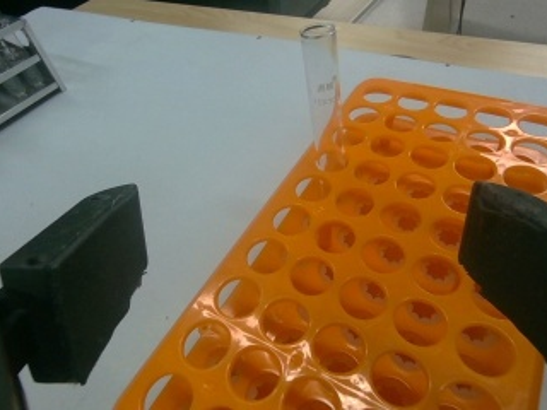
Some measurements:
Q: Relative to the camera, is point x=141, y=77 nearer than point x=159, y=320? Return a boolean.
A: False
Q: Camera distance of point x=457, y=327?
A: Roughly 13.3 cm.
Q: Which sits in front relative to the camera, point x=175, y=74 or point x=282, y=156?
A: It's point x=282, y=156.
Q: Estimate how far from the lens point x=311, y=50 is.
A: Depth: 15.6 cm.
